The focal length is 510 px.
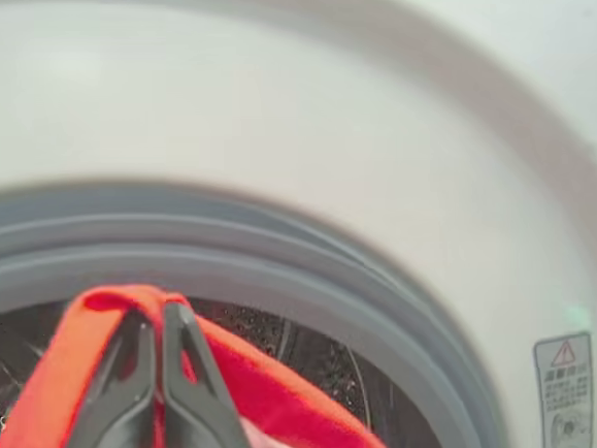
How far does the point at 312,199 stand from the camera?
145 mm

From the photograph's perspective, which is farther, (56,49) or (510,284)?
(510,284)

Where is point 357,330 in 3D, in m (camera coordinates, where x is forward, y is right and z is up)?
(0.165, 0.017, -0.033)

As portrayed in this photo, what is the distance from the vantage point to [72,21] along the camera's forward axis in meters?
0.105

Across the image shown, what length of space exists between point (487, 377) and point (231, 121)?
130 millimetres

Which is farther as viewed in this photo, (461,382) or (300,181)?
(461,382)

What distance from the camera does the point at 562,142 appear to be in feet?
0.562

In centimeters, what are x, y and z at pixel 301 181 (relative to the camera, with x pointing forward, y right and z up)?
(14.1, 0.0, 1.1)

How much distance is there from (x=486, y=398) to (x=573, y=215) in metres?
0.067

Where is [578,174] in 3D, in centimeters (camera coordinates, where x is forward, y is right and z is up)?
(17.8, 8.2, 1.5)

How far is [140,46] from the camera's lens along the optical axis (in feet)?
0.371

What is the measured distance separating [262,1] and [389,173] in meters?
0.059

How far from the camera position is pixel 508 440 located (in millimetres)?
209

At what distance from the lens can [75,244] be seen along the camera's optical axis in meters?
0.122

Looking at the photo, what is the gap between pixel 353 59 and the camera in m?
0.138

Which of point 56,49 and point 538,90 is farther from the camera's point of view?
point 538,90

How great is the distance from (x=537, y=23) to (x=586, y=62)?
2.0 centimetres

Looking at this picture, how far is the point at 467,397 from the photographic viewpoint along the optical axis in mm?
187

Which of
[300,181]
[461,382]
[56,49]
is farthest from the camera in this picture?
[461,382]

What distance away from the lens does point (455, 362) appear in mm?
180

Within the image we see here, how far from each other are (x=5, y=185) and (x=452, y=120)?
0.121 meters

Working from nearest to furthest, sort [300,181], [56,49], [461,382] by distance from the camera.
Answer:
[56,49], [300,181], [461,382]
